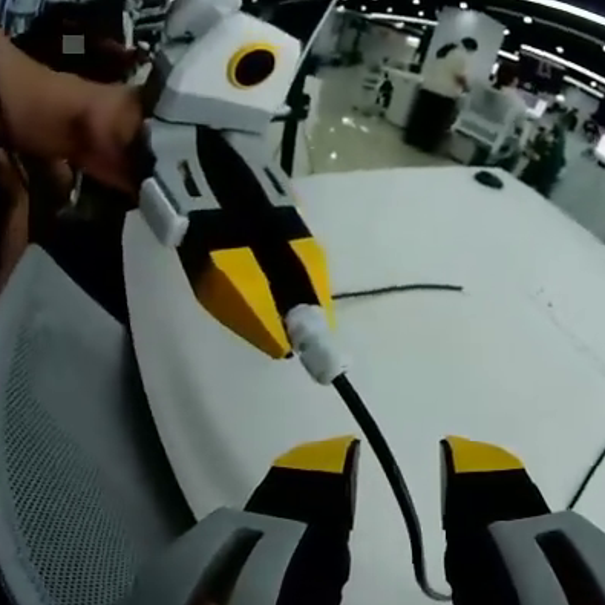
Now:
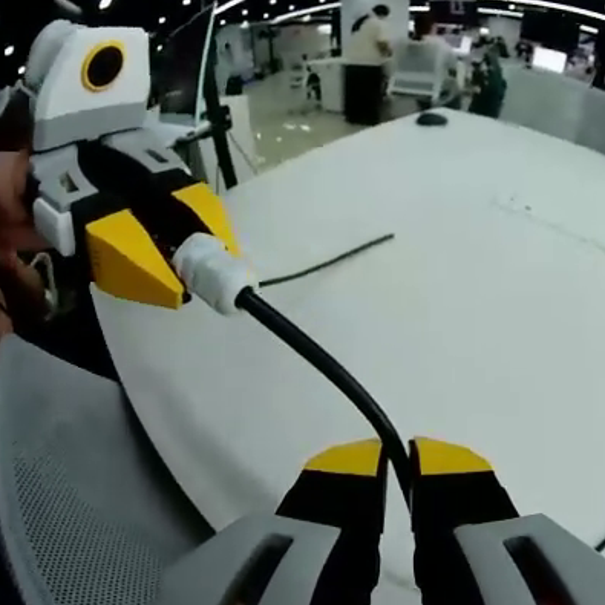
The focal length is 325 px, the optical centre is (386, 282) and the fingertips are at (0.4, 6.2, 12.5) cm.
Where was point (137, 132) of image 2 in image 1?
[257, 138]
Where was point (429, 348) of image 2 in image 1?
[431, 404]
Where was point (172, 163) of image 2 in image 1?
[291, 196]
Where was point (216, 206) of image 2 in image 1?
[321, 265]
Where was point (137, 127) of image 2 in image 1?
[258, 133]
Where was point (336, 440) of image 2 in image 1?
[310, 439]
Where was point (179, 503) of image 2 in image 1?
[159, 465]
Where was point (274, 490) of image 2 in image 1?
[254, 482]
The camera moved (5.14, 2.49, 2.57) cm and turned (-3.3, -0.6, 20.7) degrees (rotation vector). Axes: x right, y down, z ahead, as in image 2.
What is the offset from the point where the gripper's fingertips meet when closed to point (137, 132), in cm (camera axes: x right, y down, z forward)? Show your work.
In image 1: (257, 138)
Lens distortion: too large to triangulate
Depth by eye ≈ 13.5 cm
Right of the camera ≈ -14.9 cm
Down from the camera ≈ -8.9 cm
Offset = (right, down, depth) - fingertips = (-14.9, -8.9, 13.5) - (0.4, 6.2, 12.5) = (-15.3, -15.1, 1.0) cm
Is that point where the fingertips would close? no
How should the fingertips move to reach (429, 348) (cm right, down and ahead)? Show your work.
In image 1: (431, 404)
Lens distortion: too large to triangulate
Depth by eye ≈ 31.0 cm
Right of the camera ≈ 4.1 cm
Down from the camera ≈ 6.5 cm
Offset = (right, down, depth) - fingertips = (4.1, 6.5, 31.0) - (0.4, 6.2, 12.5) = (3.7, 0.3, 18.5) cm
Is that point where the fingertips would close? no
